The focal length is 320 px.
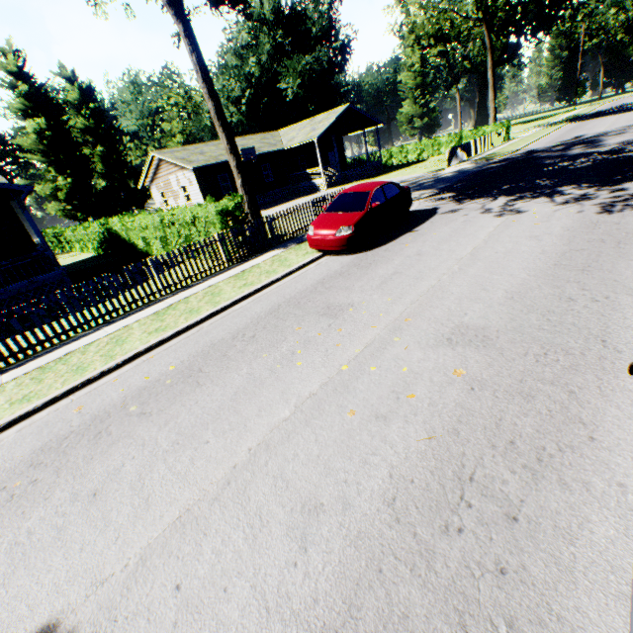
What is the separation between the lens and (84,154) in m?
46.9

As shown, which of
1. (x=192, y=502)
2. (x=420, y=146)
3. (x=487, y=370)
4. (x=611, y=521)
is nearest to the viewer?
(x=611, y=521)

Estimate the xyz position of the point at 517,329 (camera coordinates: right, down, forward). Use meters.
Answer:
(2.94, 0.19, 4.62)

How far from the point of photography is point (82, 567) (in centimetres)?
296

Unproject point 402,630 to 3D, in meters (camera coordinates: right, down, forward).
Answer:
(0.56, 2.07, 2.09)

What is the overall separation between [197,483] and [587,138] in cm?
2876

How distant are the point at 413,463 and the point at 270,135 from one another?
3951 cm

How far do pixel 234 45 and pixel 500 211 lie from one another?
174 feet

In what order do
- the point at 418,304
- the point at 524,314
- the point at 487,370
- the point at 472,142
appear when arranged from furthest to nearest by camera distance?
the point at 472,142, the point at 418,304, the point at 524,314, the point at 487,370

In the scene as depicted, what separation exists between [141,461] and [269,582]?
2385 mm

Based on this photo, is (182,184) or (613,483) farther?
(182,184)

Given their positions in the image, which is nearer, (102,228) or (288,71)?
(102,228)

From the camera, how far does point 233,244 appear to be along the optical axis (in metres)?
12.0

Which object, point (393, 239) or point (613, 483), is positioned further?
point (393, 239)

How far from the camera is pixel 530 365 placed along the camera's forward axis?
3938 mm

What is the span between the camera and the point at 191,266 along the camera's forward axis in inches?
431

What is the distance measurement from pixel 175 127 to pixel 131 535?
86527 mm

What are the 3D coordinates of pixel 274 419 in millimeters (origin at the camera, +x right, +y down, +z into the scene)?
(-547, 1346, 4121)

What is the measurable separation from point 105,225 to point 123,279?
15301 millimetres

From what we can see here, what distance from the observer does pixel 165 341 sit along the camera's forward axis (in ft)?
23.5

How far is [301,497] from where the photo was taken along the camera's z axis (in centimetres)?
308

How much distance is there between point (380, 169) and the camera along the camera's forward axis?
1501 inches

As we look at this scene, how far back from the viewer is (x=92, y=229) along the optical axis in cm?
2480
